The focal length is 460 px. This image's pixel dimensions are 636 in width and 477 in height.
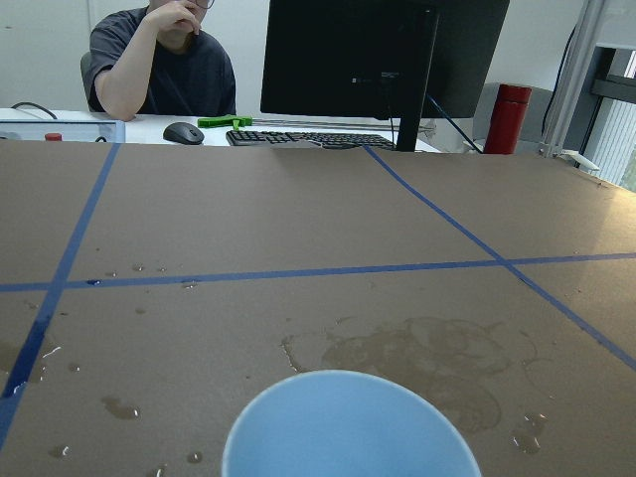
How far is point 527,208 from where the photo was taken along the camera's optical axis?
61.6cm

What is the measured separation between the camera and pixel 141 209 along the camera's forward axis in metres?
0.485

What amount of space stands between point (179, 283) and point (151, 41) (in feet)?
3.354

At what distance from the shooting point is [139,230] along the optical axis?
17.35 inches

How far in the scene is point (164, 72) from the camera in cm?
139.5

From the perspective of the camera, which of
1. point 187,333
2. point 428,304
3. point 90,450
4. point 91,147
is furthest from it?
point 91,147

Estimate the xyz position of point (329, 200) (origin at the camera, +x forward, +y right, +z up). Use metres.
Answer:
(0.566, 0.014, 0.045)

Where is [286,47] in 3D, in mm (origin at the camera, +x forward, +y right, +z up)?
(795, -55, 329)

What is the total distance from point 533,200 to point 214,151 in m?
0.470

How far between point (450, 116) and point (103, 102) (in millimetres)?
884

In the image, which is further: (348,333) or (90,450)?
(348,333)

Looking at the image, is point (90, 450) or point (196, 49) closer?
point (90, 450)

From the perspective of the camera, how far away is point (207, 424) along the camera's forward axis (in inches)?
9.71

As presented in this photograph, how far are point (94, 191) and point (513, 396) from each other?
463mm

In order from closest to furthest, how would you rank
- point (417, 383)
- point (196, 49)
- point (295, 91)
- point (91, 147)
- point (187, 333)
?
point (417, 383), point (187, 333), point (91, 147), point (295, 91), point (196, 49)

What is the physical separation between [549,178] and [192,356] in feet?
2.213

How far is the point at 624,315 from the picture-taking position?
0.393 m

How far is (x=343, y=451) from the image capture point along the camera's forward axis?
18.3 centimetres

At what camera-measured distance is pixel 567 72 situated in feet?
2.684

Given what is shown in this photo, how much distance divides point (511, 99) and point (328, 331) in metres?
0.764

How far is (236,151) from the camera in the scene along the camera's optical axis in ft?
2.313

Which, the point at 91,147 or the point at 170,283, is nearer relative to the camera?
the point at 170,283

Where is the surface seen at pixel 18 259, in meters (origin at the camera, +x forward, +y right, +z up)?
(0.372, -0.244, -0.019)
